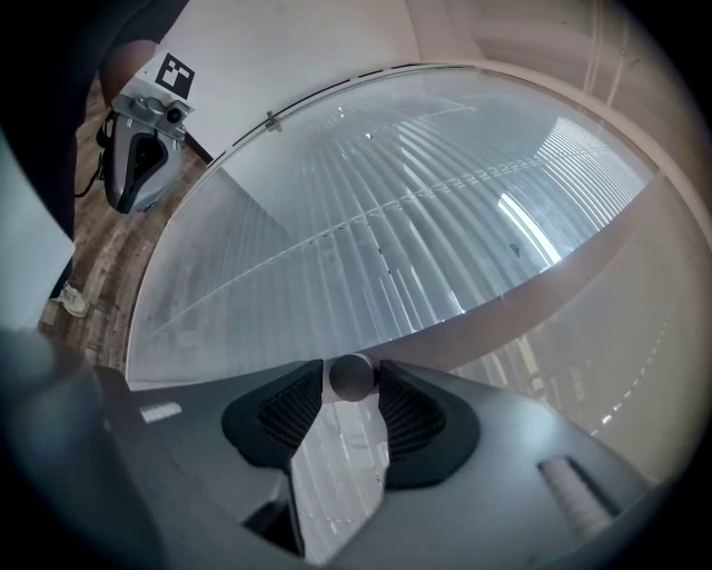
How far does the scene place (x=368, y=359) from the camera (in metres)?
0.111

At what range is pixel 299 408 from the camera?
7.2 centimetres

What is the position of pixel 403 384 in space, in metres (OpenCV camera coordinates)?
(0.023, 0.049, 0.069)

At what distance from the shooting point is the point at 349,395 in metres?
0.092

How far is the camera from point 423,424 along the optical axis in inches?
2.13

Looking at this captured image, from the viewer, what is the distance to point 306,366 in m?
0.086

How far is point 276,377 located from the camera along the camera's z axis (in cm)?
6.8

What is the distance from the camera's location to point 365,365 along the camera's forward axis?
0.327 ft

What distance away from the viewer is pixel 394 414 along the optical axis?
0.076 meters

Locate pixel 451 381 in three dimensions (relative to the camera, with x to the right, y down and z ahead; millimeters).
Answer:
(42, 44, 60)

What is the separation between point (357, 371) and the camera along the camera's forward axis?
3.86 inches

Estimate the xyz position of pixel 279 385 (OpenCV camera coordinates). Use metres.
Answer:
(-0.031, 0.046, 0.061)
